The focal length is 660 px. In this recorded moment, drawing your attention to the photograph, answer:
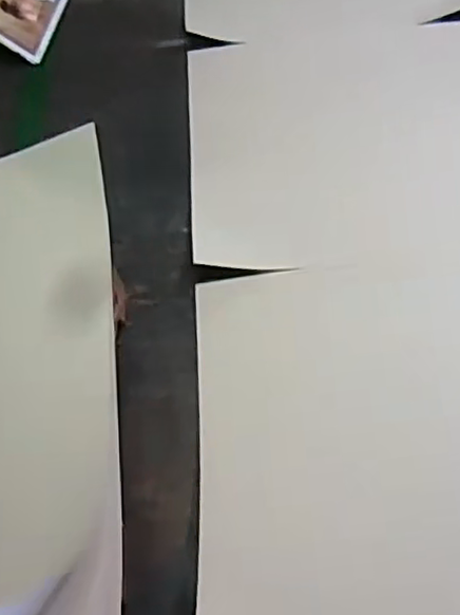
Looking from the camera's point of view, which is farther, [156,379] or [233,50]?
[233,50]

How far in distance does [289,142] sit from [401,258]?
234mm

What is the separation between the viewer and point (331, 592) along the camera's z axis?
0.752 metres

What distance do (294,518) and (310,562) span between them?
0.170 feet

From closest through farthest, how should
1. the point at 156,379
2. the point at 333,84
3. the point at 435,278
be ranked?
the point at 156,379, the point at 435,278, the point at 333,84

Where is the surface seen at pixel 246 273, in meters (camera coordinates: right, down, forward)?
(0.023, -0.041, 0.782)

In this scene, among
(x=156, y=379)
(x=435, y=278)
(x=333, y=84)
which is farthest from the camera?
(x=333, y=84)

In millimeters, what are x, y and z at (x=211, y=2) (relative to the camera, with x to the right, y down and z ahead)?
(-26, -503, 1078)

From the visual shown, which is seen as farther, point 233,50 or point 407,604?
point 233,50

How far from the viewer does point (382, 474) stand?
0.772 metres

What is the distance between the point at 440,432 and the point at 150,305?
36.3cm

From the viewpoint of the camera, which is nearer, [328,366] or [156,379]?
[156,379]

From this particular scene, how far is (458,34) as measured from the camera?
3.125ft

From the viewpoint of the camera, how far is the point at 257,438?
80.0 centimetres

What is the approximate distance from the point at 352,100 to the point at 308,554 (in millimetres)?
610

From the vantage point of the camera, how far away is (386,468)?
771 mm

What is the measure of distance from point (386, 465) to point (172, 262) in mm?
346

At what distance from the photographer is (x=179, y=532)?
592mm

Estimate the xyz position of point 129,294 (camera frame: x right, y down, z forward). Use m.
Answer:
(-0.106, -0.016, 0.741)

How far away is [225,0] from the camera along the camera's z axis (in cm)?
108.4

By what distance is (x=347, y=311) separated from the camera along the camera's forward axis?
2.610 feet

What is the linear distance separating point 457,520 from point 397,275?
0.952ft

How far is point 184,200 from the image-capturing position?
82.2cm
